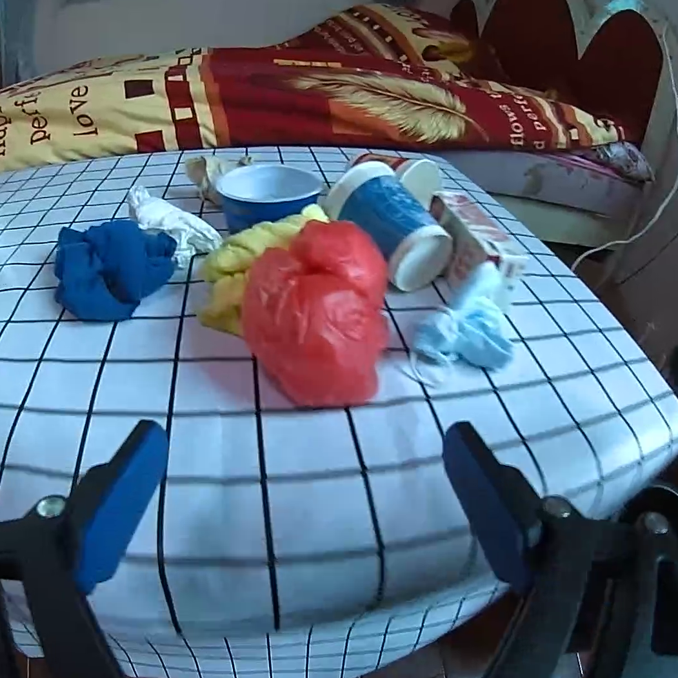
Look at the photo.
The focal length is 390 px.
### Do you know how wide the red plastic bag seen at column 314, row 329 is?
I'd put it at 0.069 meters.

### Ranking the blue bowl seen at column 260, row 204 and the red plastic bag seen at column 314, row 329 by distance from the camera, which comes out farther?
The blue bowl is more distant.

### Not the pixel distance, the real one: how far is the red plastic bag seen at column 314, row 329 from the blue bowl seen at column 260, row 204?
Just about 0.132 meters.

